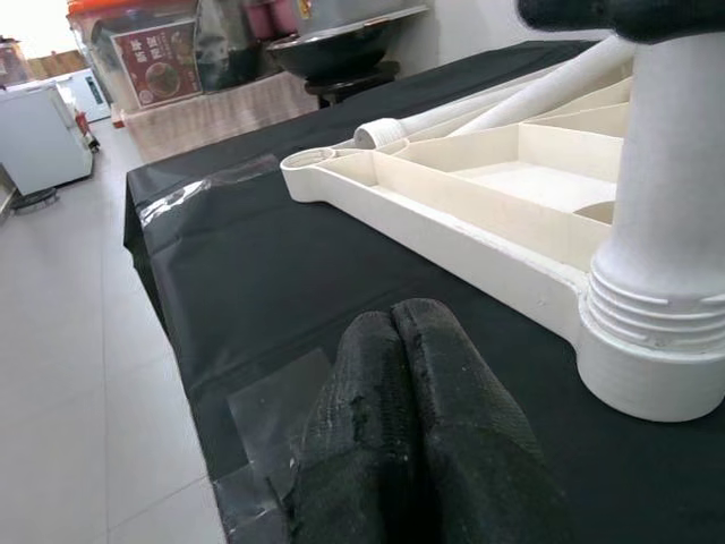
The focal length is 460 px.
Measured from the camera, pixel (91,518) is 0.874 m away.
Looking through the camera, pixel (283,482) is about 0.184 m away.
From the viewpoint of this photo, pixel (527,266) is 0.214 m away.
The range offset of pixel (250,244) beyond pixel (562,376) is 0.169 m.
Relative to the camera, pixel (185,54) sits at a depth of 1.062 m.
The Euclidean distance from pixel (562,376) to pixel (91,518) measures 1.002 m.
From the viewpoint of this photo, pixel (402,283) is 0.276 m away.
